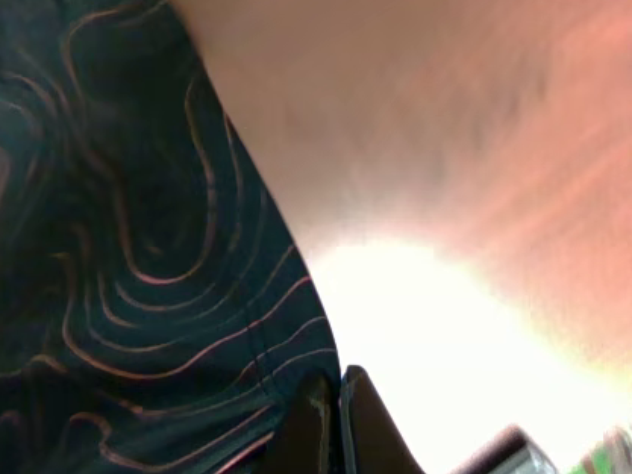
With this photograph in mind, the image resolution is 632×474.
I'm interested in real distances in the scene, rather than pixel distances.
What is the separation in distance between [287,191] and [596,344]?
0.880ft

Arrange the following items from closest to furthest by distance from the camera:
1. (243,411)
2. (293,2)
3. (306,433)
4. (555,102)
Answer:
1. (306,433)
2. (293,2)
3. (555,102)
4. (243,411)

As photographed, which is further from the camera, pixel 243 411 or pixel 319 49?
pixel 243 411

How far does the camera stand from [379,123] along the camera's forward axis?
12.30 inches

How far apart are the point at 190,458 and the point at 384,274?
182 mm

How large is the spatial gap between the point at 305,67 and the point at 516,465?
34.3 centimetres

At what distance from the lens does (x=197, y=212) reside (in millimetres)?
321

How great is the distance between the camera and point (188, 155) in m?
0.311

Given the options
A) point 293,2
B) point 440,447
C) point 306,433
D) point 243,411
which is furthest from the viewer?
point 440,447

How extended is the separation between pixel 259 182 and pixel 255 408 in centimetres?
15.6

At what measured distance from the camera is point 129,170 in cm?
31.2

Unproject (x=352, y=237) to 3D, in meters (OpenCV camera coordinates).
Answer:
(0.025, 0.000, 0.334)

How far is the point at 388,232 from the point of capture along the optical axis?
335mm

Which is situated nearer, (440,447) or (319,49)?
(319,49)

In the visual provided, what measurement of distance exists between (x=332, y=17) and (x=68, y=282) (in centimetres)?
23.8

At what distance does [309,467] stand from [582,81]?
1.100 ft

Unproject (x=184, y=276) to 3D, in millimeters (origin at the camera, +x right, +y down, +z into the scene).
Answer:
(-87, 26, 329)

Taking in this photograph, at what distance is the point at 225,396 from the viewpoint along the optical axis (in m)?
0.341

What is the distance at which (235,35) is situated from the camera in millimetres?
290

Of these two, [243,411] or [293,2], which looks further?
[243,411]

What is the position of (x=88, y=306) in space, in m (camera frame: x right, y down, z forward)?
(-0.149, 0.046, 0.329)

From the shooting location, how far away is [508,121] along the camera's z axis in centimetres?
31.8

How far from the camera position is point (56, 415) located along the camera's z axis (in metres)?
0.333
